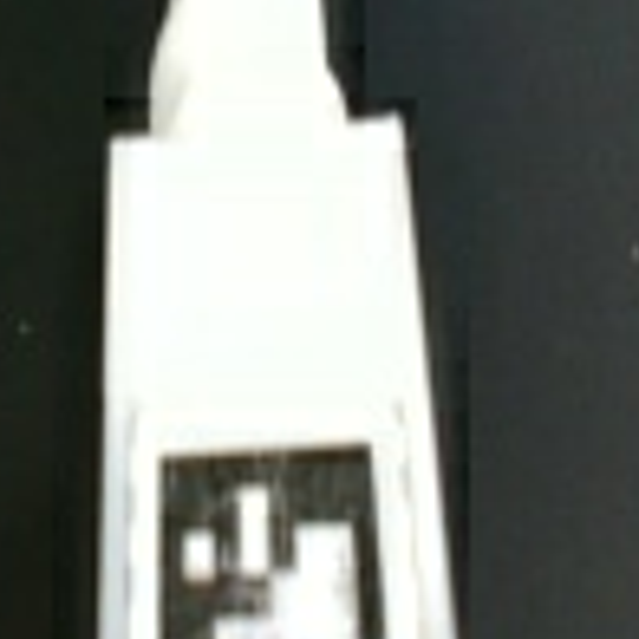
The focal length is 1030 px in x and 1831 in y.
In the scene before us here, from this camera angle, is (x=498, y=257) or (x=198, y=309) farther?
(x=498, y=257)

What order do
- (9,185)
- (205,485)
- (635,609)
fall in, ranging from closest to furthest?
(205,485), (635,609), (9,185)

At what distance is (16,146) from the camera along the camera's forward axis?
0.149m

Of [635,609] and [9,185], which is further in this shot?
[9,185]

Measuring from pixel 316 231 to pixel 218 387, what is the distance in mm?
12

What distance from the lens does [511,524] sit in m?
0.129

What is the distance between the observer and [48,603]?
0.402 ft

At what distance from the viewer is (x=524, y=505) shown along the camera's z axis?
130 mm

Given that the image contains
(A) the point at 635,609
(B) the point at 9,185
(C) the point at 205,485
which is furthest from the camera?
(B) the point at 9,185

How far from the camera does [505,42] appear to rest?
159mm

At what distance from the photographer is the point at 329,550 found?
0.259ft

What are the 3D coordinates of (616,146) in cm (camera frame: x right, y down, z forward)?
(4.2, -1.4, 15.2)

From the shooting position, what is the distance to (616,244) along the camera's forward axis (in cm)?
14.6

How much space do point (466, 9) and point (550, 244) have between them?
1.10 inches

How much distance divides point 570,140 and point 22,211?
0.257 ft

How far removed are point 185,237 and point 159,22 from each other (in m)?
0.074

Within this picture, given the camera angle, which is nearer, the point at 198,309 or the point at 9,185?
the point at 198,309

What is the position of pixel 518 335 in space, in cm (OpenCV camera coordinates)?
(2.6, 0.1, 13.9)

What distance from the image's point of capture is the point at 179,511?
7.9 centimetres

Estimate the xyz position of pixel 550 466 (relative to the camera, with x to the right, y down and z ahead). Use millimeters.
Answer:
(29, 10, 132)

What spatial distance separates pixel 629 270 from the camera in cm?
14.4

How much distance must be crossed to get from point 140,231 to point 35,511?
0.046m
